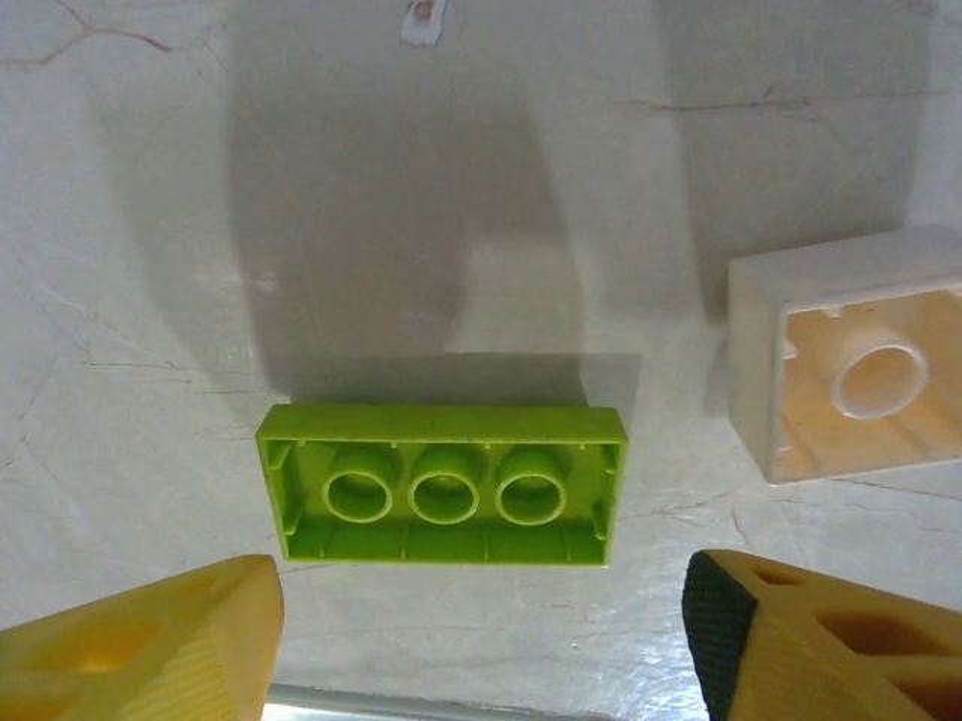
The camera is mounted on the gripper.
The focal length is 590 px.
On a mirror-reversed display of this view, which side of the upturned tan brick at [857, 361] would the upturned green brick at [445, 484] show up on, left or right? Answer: Right.
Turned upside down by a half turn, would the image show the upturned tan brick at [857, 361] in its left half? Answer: Yes.
